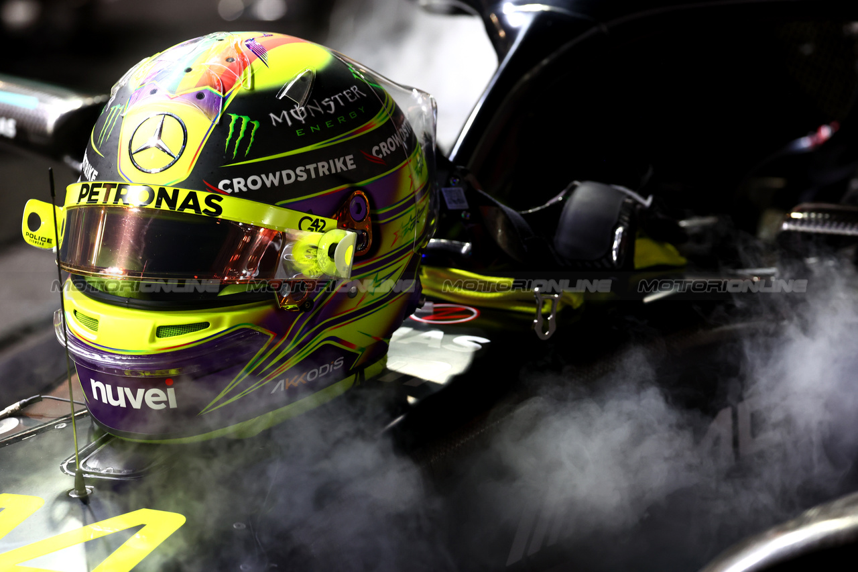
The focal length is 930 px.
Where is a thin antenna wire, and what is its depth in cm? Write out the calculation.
Position in the image: (74, 424)
Edge pixels: (51, 169), (82, 496)
Size in the image = √((82 - 51)² + (496 - 169)²) = 328 px
Actual size ≈ 21.3 cm
Depth = focal length · actual size / size in the image = 930 · 21.3 / 328 = 60.4 cm
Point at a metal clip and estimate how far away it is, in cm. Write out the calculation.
Position in the image: (550, 317)
Edge pixels: (545, 294), (545, 338)
Size in the image = 338 - 294 = 44 px
Actual size ≈ 3.7 cm
Depth = focal length · actual size / size in the image = 930 · 3.7 / 44 = 78.2 cm
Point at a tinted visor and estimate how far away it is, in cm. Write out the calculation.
Position in the image: (196, 247)
Edge pixels: (63, 239), (351, 257)
Size in the image = √((351 - 63)² + (257 - 239)²) = 289 px
Actual size ≈ 18.4 cm
Depth = focal length · actual size / size in the image = 930 · 18.4 / 289 = 59.2 cm
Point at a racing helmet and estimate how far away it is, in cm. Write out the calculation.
Position in the image: (238, 235)
Edge pixels: (104, 428), (358, 64)
Size in the image = √((358 - 104)² + (428 - 64)²) = 444 px
Actual size ≈ 29.3 cm
Depth = focal length · actual size / size in the image = 930 · 29.3 / 444 = 61.4 cm
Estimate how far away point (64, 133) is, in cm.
88.9
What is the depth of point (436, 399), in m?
0.697
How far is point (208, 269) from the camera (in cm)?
59.0
